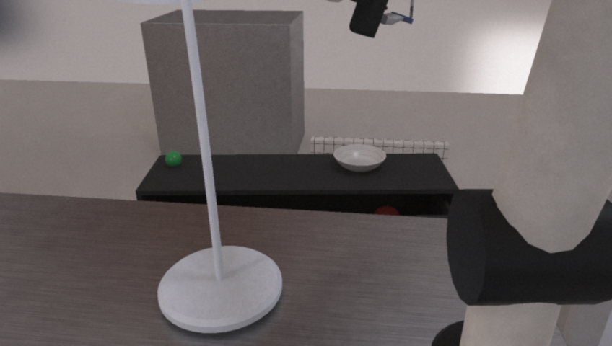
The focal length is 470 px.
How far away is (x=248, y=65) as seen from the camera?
2657 mm

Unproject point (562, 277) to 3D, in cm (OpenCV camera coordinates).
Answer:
(16.9, 6.9, 31.1)

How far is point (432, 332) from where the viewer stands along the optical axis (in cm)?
48.2

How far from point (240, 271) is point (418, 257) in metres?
0.224

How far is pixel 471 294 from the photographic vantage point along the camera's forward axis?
0.334 m

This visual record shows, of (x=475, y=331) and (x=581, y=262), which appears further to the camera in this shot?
(x=475, y=331)

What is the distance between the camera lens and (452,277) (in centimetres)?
37.6

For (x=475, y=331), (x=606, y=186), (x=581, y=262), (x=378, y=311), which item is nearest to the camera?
(x=606, y=186)

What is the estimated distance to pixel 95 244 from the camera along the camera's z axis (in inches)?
24.66

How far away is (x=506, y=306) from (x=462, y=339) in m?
0.072

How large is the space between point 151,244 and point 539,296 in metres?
0.475

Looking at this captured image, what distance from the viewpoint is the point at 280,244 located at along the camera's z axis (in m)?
0.623

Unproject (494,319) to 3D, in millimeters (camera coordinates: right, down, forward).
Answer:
(141, 110, 352)

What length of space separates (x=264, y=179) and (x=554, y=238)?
0.869 metres

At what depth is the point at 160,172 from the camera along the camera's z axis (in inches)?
45.86

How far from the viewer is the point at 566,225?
293mm

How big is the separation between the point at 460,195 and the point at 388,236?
29.3 centimetres

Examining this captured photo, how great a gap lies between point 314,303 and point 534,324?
0.791 ft

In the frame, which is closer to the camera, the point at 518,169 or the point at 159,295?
the point at 518,169

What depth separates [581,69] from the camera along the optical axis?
0.239 m

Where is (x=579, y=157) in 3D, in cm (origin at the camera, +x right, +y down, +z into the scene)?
(15.3, -0.9, 26.3)

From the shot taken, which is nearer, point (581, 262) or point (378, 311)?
point (581, 262)

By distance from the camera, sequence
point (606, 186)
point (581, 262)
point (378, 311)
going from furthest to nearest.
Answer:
point (378, 311)
point (581, 262)
point (606, 186)
